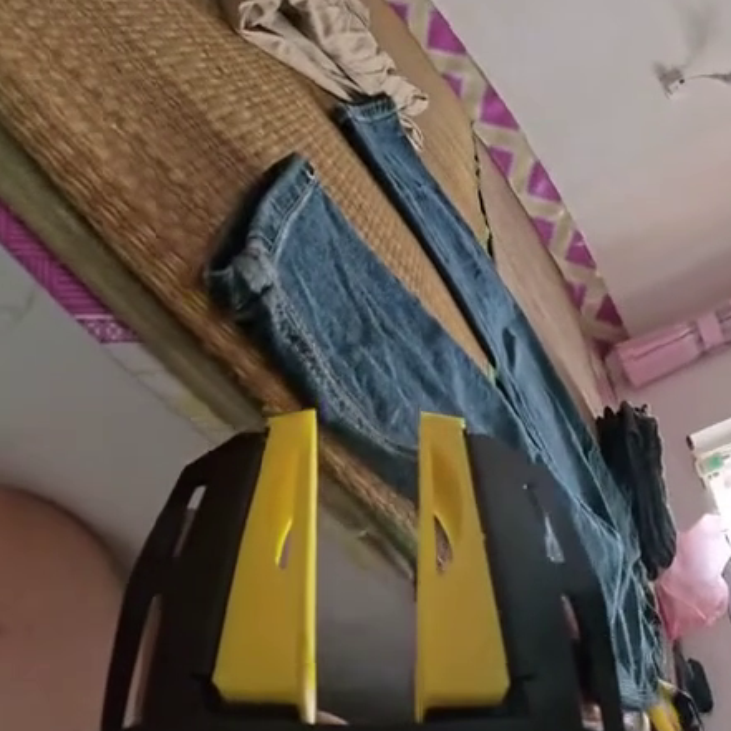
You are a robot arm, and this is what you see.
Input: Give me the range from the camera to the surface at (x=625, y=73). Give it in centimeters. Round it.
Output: ~177 centimetres
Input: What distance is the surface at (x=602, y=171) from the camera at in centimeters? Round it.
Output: ~213 centimetres
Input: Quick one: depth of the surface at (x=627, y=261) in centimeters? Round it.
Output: ~242 centimetres
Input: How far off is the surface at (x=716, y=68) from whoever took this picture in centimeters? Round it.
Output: ~160 centimetres
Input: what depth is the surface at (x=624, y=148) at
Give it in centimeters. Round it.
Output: ~202 centimetres
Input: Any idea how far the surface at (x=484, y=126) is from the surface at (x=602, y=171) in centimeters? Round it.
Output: ~65 centimetres
